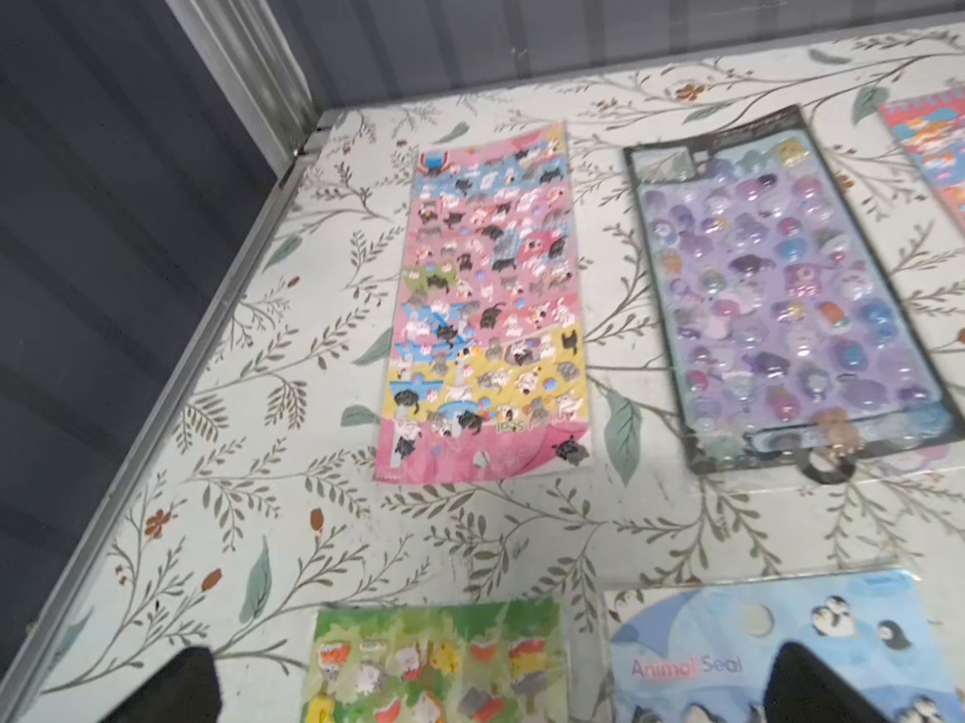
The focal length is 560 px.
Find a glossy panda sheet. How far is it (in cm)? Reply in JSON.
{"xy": [486, 385], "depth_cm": 25.8}
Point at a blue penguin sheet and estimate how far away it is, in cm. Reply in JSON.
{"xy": [696, 639], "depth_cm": 18.1}
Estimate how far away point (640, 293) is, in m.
0.27
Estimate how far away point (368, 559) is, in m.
0.23
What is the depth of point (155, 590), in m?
0.25
